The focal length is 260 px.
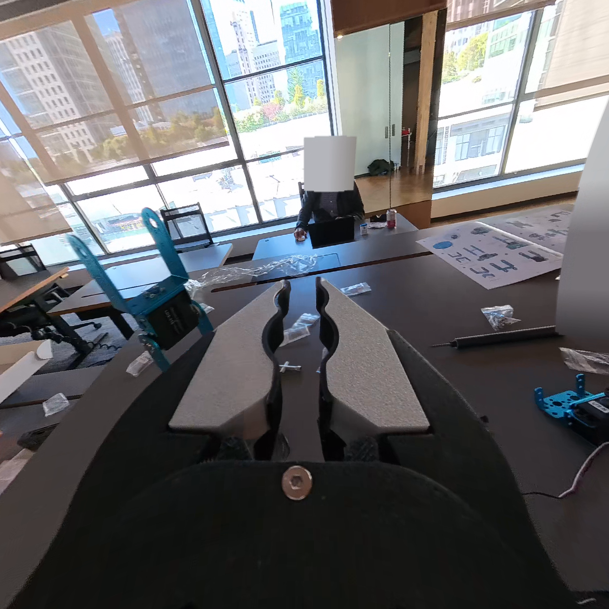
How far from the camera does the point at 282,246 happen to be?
2.032 m

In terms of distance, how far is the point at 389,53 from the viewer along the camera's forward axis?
2.289 m

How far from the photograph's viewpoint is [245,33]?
103.64 inches

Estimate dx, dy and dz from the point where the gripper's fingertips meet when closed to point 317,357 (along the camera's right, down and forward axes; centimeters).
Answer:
(2.3, 10.6, 28.6)

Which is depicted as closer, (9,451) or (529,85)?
(9,451)

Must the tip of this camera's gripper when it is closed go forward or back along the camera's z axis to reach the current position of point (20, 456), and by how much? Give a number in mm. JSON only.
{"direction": "forward", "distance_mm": 660}

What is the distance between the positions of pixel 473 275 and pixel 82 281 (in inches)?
198.85

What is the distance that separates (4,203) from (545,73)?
22.444ft

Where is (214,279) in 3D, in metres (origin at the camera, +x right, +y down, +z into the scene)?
(-0.269, -0.074, 0.766)

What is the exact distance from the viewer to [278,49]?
2.711 metres

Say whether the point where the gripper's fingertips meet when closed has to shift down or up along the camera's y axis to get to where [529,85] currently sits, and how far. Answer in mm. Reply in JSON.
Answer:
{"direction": "up", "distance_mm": 2487}

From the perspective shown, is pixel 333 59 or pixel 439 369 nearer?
pixel 439 369

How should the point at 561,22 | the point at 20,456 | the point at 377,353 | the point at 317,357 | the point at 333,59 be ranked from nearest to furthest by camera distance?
the point at 377,353 → the point at 317,357 → the point at 20,456 → the point at 333,59 → the point at 561,22

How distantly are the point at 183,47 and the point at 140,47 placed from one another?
449 millimetres

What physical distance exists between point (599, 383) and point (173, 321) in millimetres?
492

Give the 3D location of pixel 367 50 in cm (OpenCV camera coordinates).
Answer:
(56.4, -225.9, 227.6)

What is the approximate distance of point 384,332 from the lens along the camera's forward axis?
94mm

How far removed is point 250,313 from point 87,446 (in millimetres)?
460

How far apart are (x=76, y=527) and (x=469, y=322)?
0.509 m

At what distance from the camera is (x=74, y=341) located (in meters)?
2.343

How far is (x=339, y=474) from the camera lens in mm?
51

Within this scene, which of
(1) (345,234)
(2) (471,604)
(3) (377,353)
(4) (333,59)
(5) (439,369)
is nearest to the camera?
(2) (471,604)

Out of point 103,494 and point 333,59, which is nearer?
point 103,494

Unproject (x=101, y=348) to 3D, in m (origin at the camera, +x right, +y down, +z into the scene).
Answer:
(-2.006, 0.437, 2.523)

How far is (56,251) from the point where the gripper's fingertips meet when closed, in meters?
5.430

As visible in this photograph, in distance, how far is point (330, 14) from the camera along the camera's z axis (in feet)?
7.059

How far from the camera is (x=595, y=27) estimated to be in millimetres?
2659
